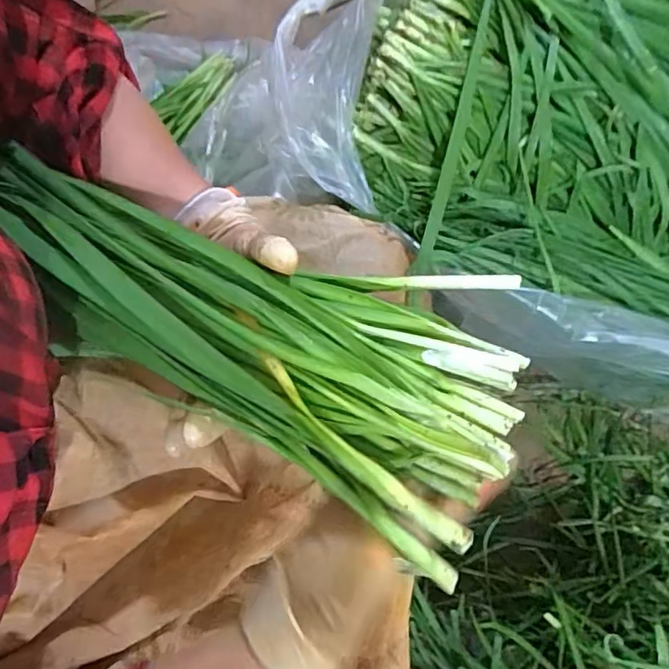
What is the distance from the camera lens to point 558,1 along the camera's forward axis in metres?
0.502

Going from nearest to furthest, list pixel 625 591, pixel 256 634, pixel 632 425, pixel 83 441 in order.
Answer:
pixel 256 634
pixel 83 441
pixel 625 591
pixel 632 425

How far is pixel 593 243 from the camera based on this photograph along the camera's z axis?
1.771ft

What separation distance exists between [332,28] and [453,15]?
11.2 centimetres

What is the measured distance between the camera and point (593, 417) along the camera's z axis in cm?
89.1

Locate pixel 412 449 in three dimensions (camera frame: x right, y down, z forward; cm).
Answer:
(4.1, 6.0, 29.3)

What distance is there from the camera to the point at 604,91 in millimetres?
515

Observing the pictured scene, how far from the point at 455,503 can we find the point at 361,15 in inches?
18.01

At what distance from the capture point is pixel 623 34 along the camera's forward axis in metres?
0.509

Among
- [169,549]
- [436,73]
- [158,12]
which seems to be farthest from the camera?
[158,12]

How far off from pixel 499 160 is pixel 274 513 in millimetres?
374

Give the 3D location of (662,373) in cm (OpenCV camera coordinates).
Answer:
(30.4, 3.6, 52.2)

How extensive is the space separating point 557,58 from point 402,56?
0.141 metres

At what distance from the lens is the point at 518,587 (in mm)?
827

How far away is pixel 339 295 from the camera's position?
1.048ft

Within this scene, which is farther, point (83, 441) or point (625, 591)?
point (625, 591)

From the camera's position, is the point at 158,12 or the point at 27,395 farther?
the point at 158,12

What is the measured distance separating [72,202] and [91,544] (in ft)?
0.658

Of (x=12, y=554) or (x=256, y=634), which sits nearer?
(x=12, y=554)

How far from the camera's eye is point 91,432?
34.6 cm

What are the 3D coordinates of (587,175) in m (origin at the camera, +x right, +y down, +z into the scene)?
(0.231, -0.145, 0.524)

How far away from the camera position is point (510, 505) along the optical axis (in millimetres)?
882

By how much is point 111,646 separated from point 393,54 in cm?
50.6
